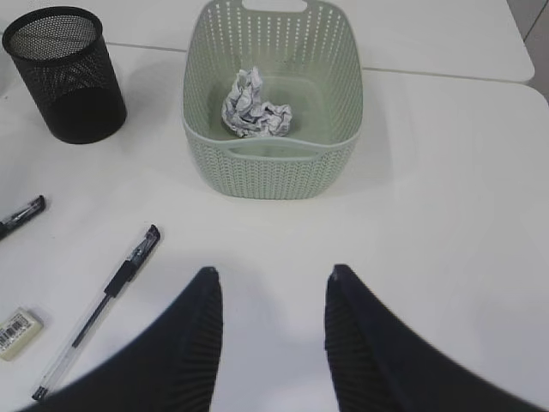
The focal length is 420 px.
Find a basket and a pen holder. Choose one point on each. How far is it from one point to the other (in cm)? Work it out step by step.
Basket: pixel (275, 167), depth ≈ 33.8 cm
Pen holder: pixel (64, 74), depth ≈ 36.4 cm
Difference in the image plane ≈ 19.8 cm
Depth difference = 36.4 − 33.8 = 2.6 cm
Straight-line distance = √(difference in the image plane² + depth difference²) = √(19.8² + 2.6²) = 20.0 cm
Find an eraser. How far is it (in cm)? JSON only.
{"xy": [18, 330], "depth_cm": 30.9}
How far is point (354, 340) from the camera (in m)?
0.09
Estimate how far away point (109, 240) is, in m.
0.37
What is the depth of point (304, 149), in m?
0.32
